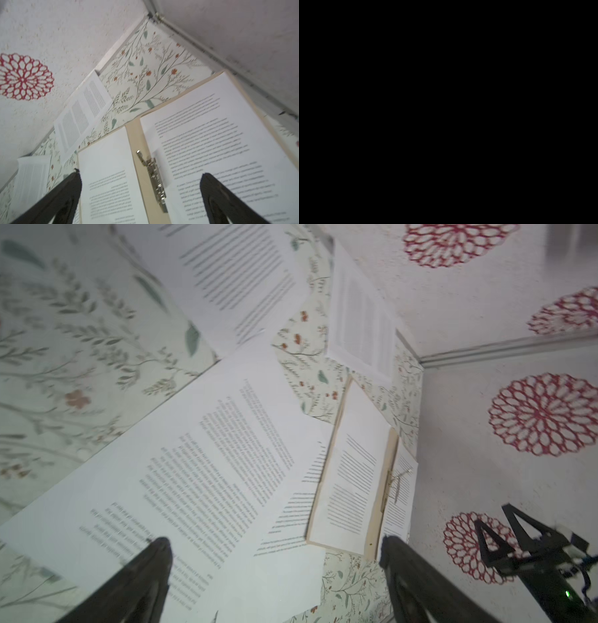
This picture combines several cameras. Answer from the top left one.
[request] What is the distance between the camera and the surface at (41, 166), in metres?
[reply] 0.50 metres
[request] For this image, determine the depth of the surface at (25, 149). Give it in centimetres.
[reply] 58 centimetres
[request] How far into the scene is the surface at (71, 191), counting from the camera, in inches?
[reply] 3 inches
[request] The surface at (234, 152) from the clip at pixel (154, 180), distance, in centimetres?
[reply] 16 centimetres
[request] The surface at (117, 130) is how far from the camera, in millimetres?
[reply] 359 millimetres
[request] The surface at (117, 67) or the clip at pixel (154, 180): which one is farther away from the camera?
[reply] The surface at (117, 67)
